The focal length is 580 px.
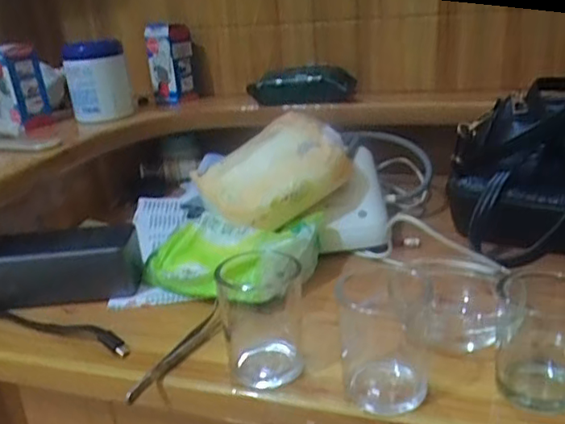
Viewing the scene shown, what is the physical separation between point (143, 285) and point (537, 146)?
1.238ft

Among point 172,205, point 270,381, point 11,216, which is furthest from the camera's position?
point 172,205

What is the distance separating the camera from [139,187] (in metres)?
0.721

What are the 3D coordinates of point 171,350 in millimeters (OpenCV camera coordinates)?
(-80, 99, 412)

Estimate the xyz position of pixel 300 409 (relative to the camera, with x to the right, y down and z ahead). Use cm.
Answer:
(1.1, 12.3, 36.1)

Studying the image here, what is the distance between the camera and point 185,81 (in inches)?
29.37

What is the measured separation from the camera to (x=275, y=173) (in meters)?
0.510

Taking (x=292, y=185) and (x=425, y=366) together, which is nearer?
(x=425, y=366)

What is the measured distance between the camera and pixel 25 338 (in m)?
0.444

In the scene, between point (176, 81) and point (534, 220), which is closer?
point (534, 220)

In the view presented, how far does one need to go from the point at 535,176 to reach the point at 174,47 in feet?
1.466

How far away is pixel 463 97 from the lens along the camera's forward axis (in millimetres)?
724

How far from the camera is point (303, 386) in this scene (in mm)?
373

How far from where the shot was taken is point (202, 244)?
0.497 metres

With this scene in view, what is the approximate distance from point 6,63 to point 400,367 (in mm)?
541

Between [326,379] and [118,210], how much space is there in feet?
1.321

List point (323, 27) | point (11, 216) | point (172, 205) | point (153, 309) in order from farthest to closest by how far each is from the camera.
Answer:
1. point (323, 27)
2. point (172, 205)
3. point (11, 216)
4. point (153, 309)

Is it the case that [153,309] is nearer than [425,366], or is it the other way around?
[425,366]

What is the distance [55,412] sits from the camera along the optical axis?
1.567ft

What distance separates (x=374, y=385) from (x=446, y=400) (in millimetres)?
44

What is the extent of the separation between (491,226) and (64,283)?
1.225 ft

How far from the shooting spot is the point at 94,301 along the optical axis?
0.488 metres

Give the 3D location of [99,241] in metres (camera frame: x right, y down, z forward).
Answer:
(-0.156, 0.025, 0.492)
